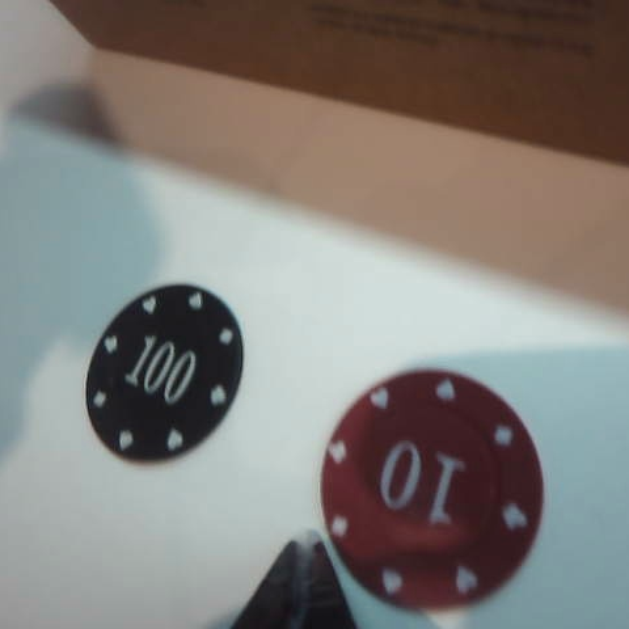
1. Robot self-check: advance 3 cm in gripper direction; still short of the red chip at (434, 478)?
no
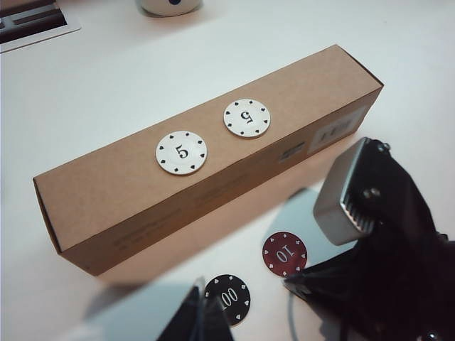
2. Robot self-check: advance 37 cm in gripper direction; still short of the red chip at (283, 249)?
no
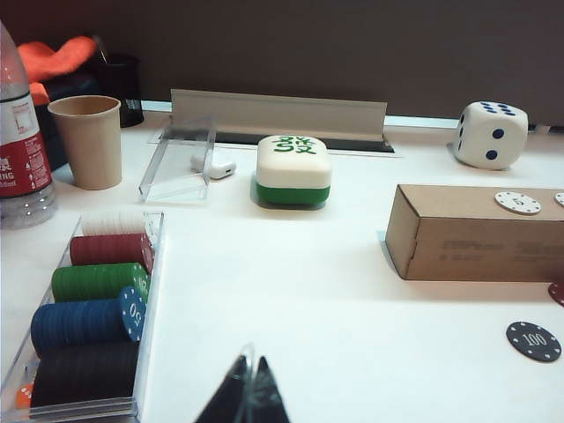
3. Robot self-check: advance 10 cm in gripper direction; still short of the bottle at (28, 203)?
yes
